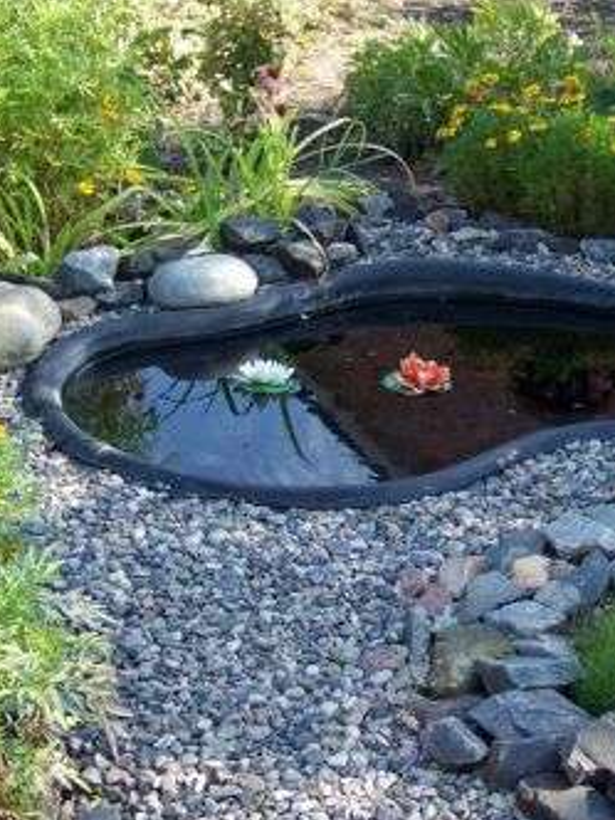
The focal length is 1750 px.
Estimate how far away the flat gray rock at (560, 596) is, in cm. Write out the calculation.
Edges: (539, 588), (581, 608)
Physical size ≈ 10.8 cm
Apparent size = √((581 - 539)² + (608 - 588)²) = 47 px
Distance from the camera = focal length × physical size / apparent size = 1750 × 10.8 / 47 = 402.1 cm
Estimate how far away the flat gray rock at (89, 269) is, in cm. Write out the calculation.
Edges: (57, 269), (118, 269)
Physical size ≈ 19.6 cm
Apparent size = 118 - 57 = 61 px
Distance from the camera = focal length × physical size / apparent size = 1750 × 19.6 / 61 = 562.3 cm
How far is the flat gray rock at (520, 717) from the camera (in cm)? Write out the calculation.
Edges: (467, 717), (587, 712)
Physical size ≈ 25.1 cm
Apparent size = √((587 - 467)² + (717 - 712)²) = 120 px
Distance from the camera = focal length × physical size / apparent size = 1750 × 25.1 / 120 = 366.0 cm
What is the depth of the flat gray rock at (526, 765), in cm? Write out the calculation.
Edges: (482, 767), (560, 760)
Physical size ≈ 16.1 cm
Apparent size = √((560 - 482)² + (767 - 760)²) = 78 px
Distance from the camera = focal length × physical size / apparent size = 1750 × 16.1 / 78 = 361.2 cm
